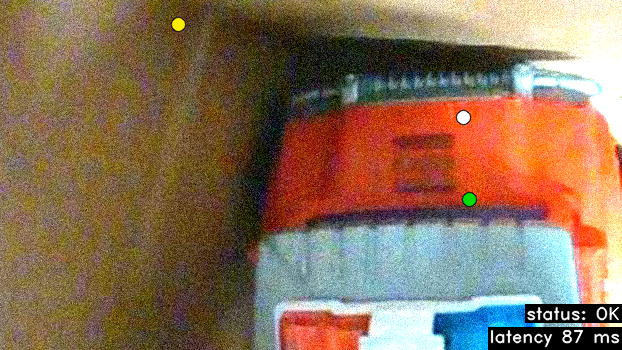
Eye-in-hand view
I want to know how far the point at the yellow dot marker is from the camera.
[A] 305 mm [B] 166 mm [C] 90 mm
[C] 90 mm
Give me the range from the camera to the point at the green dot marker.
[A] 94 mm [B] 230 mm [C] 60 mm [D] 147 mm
[A] 94 mm
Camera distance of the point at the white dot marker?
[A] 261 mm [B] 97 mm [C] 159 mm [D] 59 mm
[B] 97 mm
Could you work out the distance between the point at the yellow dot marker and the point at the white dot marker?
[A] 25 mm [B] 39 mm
[B] 39 mm
